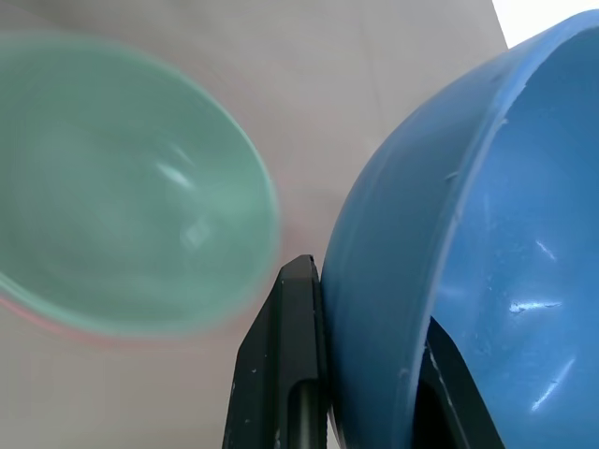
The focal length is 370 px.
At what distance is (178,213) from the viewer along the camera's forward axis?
214 millimetres

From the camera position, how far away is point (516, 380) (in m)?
0.154

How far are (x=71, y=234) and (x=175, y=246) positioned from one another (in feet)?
0.168

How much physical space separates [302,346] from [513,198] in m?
0.122

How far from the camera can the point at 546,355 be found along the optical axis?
0.512 ft

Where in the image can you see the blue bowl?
(467, 253)

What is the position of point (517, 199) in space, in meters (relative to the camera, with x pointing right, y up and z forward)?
(0.088, 0.010, 0.145)

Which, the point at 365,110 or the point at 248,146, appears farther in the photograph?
the point at 365,110

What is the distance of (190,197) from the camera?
219 millimetres

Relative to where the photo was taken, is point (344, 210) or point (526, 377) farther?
point (526, 377)

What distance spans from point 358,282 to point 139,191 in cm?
17.6

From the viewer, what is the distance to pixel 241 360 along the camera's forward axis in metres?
0.064

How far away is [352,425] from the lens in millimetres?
63

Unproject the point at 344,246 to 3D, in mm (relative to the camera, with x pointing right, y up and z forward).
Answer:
(10, -4, 71)

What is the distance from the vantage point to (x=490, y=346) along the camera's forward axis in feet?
0.504

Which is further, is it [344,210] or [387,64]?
[387,64]

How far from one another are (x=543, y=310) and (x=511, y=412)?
45 millimetres

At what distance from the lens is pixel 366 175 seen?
78mm
